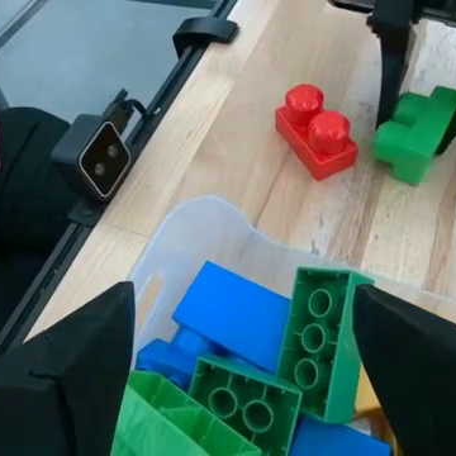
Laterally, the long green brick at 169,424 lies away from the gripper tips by 2.5 cm to the left.
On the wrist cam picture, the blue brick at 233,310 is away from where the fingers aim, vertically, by 5.9 cm down.
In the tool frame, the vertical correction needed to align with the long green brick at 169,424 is 6.2 cm down.
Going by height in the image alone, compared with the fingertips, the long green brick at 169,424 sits lower.
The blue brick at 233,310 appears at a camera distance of 21.5 cm.
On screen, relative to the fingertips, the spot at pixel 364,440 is lower.
